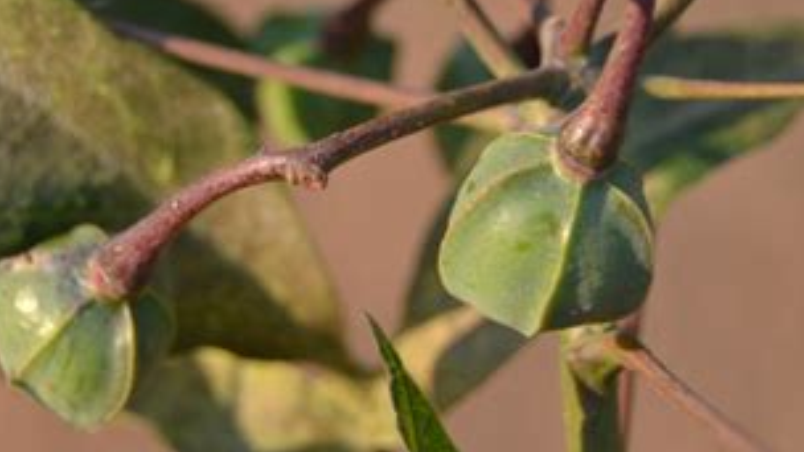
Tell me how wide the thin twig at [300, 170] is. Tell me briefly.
I'd put it at 0.003 m.
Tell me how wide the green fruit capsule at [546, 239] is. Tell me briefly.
I'd put it at 0.015 m.
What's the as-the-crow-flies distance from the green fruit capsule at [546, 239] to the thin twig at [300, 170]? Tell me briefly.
approx 0.020 m
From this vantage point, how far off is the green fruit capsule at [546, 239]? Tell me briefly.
Roughly 0.244 m.
